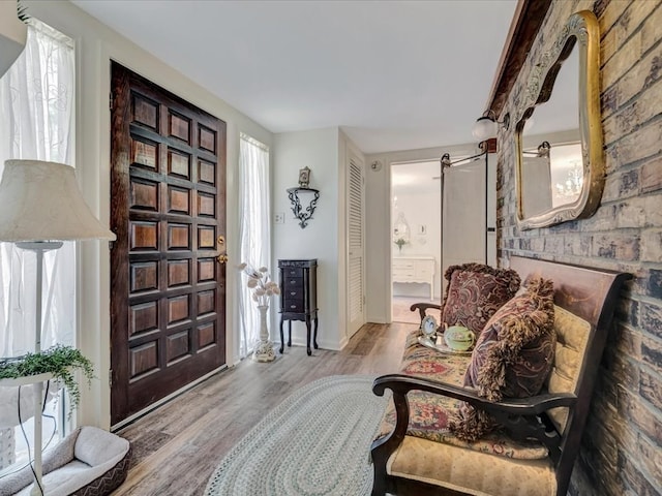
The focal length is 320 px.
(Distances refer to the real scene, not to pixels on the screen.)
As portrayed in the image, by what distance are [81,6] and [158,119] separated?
2.17ft

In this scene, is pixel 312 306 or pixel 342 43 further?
pixel 312 306

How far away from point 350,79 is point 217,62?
0.96 meters

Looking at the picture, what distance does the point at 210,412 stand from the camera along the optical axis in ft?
6.99

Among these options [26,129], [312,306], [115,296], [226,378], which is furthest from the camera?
[312,306]

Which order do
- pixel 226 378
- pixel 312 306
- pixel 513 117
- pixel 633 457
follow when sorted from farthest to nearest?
pixel 312 306 > pixel 226 378 > pixel 513 117 > pixel 633 457

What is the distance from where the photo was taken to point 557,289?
4.22ft

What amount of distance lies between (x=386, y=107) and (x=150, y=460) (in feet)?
10.1

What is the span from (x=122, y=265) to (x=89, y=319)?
1.15ft

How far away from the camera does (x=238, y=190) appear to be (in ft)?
10.1

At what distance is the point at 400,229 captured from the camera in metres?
6.87

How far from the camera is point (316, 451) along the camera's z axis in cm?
169

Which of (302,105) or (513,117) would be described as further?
(302,105)

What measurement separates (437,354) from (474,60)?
1.97 m

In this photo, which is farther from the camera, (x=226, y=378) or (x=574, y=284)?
(x=226, y=378)

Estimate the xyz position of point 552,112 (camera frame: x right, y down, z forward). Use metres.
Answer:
(1.03, -0.63, 1.48)

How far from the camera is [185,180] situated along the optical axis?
2453 mm

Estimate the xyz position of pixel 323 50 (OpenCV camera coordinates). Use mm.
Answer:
(-50, -1283, 2070)

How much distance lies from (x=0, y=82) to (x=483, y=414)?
240 centimetres

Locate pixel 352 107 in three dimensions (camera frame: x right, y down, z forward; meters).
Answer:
(0.19, -1.29, 2.94)

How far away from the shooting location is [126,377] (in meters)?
1.99

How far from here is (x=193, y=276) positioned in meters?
2.52

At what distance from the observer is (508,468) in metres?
0.95
